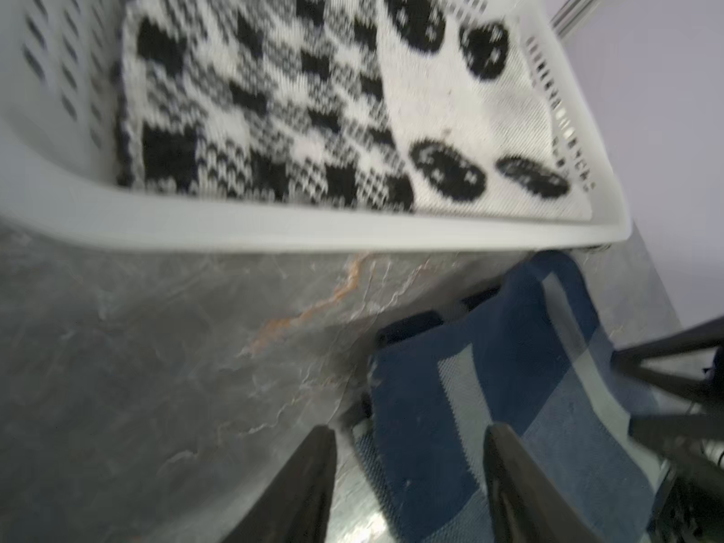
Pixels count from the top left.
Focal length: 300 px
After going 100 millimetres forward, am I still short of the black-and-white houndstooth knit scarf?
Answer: yes
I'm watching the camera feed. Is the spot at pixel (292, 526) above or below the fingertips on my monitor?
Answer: below
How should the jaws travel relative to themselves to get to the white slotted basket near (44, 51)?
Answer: 104 millimetres left; 100 millimetres up; 42 millimetres forward
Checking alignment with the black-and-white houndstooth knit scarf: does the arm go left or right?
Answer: left
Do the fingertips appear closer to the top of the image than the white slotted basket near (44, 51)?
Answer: no
